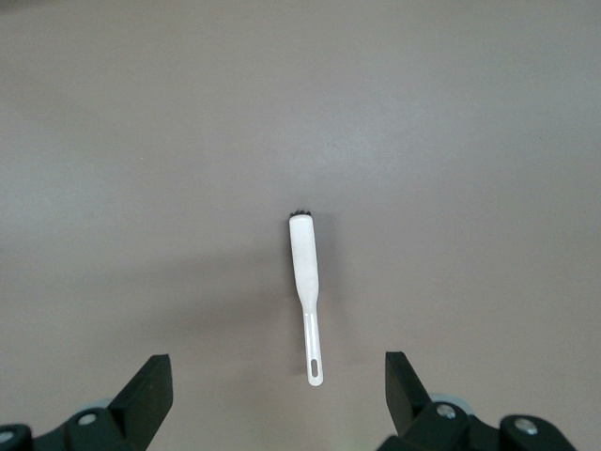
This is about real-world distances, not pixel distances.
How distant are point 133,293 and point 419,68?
632 mm

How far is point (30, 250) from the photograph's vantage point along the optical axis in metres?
0.642

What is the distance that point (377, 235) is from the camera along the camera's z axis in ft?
2.091

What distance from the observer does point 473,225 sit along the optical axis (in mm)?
635

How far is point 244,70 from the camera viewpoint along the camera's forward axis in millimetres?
605

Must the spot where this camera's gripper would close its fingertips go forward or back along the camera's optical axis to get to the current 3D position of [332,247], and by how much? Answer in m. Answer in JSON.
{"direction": "forward", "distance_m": 0.476}

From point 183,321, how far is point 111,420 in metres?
0.588

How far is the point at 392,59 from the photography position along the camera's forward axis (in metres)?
0.603

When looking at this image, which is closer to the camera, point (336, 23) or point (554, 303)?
point (336, 23)

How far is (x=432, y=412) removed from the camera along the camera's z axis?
104 millimetres

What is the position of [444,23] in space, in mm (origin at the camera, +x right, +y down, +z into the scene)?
(234, -336, 596)

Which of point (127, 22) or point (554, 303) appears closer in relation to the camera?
point (127, 22)

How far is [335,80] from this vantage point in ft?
1.991

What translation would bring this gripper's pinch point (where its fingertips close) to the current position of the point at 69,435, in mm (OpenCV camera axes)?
(-52, -3, -66)

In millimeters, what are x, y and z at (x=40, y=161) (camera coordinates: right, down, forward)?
(-454, -114, 624)

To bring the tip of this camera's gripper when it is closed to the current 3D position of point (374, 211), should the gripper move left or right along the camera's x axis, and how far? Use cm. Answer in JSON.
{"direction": "right", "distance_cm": 13.5}

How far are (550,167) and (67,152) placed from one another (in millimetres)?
836

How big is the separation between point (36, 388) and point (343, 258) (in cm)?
62.0

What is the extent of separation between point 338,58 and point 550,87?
0.362 metres

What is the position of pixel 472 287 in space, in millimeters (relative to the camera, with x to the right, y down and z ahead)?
(304, 108, 647)

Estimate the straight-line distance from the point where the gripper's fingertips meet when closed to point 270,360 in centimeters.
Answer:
53.6

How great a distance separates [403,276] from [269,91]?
39.5 cm

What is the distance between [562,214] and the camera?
631 millimetres

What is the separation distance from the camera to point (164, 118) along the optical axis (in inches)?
24.21

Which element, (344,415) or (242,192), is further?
(344,415)
